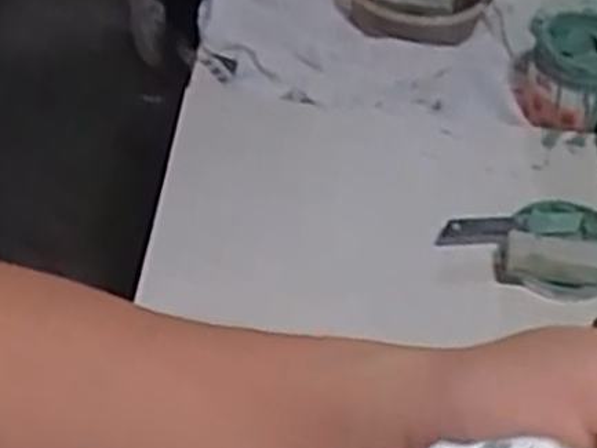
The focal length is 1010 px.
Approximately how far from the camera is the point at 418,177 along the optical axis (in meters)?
0.733

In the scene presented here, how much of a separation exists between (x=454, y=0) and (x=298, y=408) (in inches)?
27.12

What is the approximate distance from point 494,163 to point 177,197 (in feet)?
0.811

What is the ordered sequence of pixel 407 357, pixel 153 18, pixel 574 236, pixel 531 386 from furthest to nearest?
pixel 153 18 > pixel 574 236 > pixel 407 357 > pixel 531 386

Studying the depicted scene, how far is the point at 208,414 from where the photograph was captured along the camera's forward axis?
32.8 centimetres

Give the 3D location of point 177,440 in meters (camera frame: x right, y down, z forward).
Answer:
(-0.040, 0.071, 0.332)

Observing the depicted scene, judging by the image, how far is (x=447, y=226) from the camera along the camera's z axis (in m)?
0.695

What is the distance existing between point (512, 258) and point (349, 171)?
0.142 meters

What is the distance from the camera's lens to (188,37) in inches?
95.39

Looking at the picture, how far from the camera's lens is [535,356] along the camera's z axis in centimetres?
26.6

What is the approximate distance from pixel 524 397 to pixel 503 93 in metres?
0.627

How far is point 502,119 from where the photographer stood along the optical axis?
2.665 feet

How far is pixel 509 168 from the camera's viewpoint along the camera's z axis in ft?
2.436

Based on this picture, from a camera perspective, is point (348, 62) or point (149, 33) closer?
point (348, 62)

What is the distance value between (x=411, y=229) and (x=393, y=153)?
9.0cm

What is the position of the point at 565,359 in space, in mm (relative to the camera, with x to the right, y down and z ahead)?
(71, 36, 260)

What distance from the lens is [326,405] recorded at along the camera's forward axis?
30.3cm

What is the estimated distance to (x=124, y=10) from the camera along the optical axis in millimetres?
2378

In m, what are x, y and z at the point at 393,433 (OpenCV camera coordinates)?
(0.027, 0.060, 0.283)

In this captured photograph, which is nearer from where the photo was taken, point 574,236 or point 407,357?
point 407,357

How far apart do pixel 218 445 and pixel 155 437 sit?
0.024 meters

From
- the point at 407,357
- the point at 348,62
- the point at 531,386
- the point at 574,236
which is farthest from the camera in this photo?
the point at 348,62
